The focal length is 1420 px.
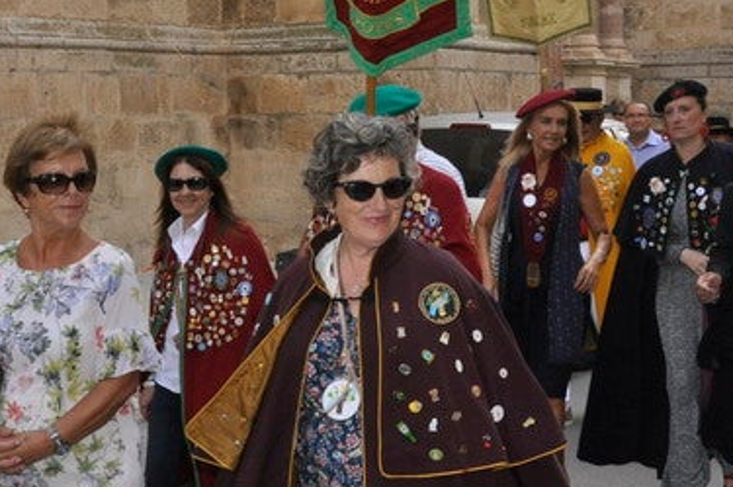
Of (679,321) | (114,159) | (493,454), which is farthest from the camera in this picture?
(114,159)

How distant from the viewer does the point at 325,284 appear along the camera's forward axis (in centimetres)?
328

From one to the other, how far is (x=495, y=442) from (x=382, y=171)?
2.20 ft

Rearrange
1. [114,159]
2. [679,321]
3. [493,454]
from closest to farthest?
1. [493,454]
2. [679,321]
3. [114,159]

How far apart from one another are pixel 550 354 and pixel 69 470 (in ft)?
10.5

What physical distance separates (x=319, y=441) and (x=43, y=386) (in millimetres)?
746

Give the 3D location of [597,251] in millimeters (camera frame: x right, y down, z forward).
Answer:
(989, 32, 6095)

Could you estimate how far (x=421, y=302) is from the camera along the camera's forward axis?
10.5ft

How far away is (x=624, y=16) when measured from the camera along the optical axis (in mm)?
20091

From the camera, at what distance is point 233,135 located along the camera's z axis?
40.3 feet

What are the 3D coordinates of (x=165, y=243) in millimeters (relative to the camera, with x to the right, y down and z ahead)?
(-715, -1, 5035)

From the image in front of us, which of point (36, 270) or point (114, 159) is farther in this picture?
point (114, 159)

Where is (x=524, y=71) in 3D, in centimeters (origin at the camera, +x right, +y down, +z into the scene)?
(137, -149, 1223)

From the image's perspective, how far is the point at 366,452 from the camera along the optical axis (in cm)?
312

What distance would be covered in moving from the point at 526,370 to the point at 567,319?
3.02 m

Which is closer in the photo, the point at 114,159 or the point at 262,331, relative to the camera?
the point at 262,331

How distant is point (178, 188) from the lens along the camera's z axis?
4879 mm

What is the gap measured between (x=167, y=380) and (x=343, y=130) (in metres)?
1.89

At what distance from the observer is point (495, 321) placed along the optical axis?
3253mm

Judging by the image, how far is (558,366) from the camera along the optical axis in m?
6.31

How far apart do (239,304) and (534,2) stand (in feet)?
16.6

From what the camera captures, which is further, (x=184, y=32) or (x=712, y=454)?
(x=184, y=32)

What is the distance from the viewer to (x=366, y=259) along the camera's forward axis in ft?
10.8
